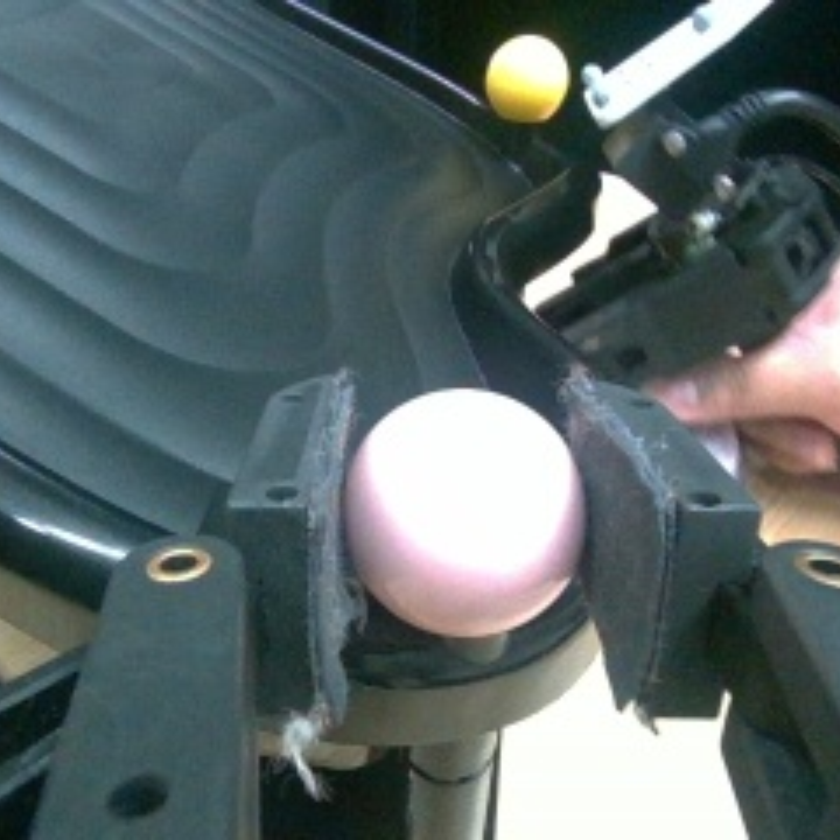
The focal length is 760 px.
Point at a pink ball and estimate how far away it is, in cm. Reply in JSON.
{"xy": [463, 502], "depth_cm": 9.1}
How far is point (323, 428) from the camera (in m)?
0.092
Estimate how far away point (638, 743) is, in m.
0.211
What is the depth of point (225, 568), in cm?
7.2
